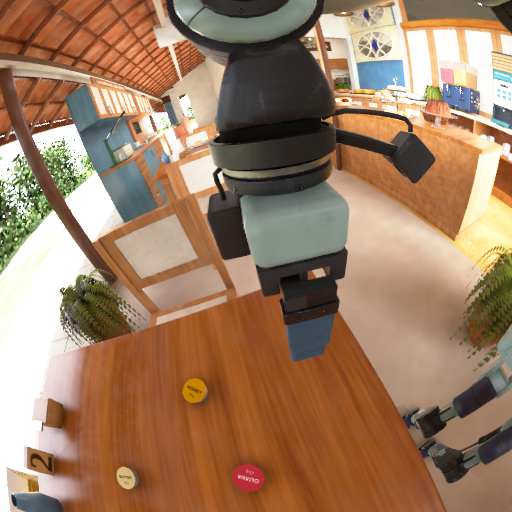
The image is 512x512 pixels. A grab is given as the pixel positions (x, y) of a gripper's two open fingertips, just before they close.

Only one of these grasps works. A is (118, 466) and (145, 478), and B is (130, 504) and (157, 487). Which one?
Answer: A

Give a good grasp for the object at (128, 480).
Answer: [[127, 462], [134, 493]]

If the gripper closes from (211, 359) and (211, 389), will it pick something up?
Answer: No

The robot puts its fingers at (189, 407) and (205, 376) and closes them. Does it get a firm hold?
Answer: Yes

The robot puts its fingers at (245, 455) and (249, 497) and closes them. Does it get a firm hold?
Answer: Yes

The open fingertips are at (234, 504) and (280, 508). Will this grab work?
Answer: No

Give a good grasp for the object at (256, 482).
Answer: [[238, 460], [263, 493]]

